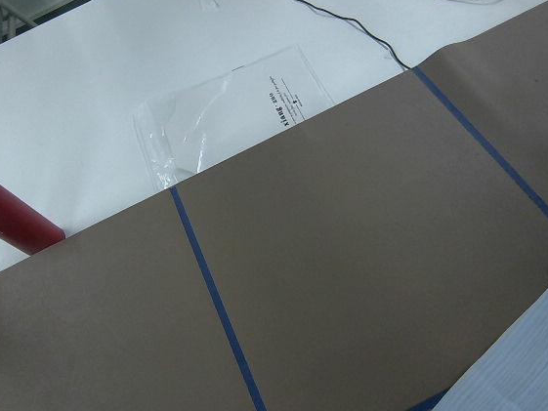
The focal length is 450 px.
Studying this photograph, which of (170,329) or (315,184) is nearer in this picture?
(170,329)

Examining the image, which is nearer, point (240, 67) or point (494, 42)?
point (494, 42)

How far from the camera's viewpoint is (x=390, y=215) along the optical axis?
1.890 feet

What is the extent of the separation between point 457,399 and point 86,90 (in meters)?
0.869

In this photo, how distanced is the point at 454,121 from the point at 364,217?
0.621ft

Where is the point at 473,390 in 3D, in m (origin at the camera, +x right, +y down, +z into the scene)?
(0.204, 0.190, 0.465)

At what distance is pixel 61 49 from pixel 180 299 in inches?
29.31

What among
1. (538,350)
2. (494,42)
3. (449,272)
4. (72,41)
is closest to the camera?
(538,350)

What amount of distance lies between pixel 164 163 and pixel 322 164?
322 millimetres

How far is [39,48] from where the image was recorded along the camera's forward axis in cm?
104.0

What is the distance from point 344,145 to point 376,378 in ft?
1.013

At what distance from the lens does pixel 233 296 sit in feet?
1.848

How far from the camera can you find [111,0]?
3.530 feet

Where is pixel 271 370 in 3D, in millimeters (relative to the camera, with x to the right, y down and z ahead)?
(-3, 187, 513)

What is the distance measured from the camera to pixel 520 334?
1.583 feet

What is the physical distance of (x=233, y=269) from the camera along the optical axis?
1.904 ft

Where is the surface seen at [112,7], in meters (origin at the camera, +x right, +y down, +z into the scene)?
(-0.376, -0.463, 1.061)

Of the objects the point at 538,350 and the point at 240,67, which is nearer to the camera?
the point at 538,350

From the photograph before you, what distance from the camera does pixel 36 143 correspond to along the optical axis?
0.896m

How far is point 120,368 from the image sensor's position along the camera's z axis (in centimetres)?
54.6

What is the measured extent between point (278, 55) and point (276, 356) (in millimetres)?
595

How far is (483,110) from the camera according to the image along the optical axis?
624 millimetres

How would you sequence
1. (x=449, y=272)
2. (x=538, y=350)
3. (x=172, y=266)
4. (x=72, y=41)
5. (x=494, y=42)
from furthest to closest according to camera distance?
(x=72, y=41) → (x=494, y=42) → (x=172, y=266) → (x=449, y=272) → (x=538, y=350)
